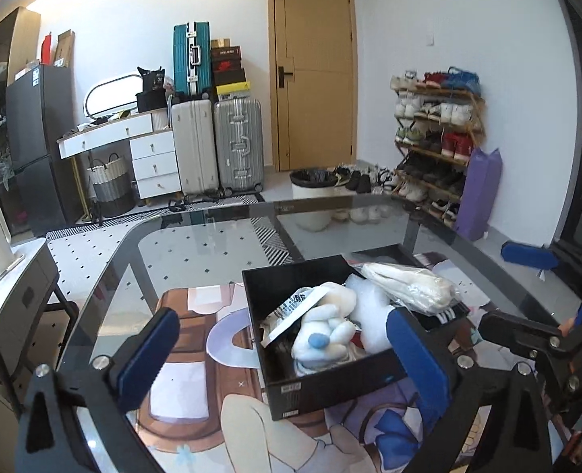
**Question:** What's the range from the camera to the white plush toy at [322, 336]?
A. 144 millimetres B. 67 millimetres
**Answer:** A.

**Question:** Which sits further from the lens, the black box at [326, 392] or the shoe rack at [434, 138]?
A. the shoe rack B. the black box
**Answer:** A.

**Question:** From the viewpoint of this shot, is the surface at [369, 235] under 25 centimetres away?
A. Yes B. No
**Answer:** B.

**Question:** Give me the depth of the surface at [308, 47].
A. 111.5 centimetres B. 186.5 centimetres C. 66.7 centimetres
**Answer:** B.

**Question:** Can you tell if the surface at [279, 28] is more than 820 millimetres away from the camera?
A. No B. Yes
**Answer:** B.

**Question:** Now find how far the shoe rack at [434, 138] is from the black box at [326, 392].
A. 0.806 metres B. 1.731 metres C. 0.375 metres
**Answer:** B.

